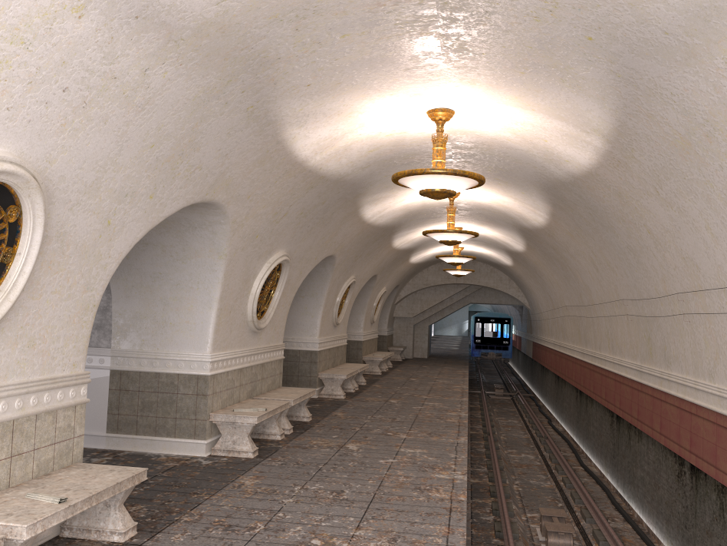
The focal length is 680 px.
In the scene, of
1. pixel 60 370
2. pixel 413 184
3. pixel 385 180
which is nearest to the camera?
pixel 60 370

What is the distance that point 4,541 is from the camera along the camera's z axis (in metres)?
3.98

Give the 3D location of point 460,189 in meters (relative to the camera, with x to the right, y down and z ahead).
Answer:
(1.03, -0.89, 7.23)

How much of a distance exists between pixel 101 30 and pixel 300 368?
35.6 ft

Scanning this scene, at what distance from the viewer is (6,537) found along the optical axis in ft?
13.0

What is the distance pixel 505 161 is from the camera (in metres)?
9.14

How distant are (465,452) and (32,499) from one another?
588 cm

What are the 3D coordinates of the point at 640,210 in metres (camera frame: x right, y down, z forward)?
(3.01, -0.67, 7.36)

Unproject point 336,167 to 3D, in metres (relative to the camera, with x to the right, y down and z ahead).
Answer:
(-0.34, -1.33, 8.59)

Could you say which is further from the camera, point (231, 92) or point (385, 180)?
point (385, 180)

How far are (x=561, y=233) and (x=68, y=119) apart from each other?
914 cm

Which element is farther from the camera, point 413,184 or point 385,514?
point 413,184

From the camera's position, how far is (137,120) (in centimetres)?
484

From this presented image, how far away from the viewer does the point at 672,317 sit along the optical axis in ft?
26.4

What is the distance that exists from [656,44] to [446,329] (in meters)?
60.0

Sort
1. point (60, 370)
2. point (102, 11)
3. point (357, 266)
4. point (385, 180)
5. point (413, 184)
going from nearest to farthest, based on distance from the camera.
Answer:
point (102, 11), point (60, 370), point (413, 184), point (385, 180), point (357, 266)

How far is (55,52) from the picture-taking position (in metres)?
3.78

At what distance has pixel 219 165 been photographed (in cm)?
637

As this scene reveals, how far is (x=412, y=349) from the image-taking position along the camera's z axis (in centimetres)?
2827

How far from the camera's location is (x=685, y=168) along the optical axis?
561 centimetres

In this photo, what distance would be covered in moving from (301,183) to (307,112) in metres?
1.95

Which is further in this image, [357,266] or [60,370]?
[357,266]

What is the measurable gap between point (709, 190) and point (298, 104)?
360 cm
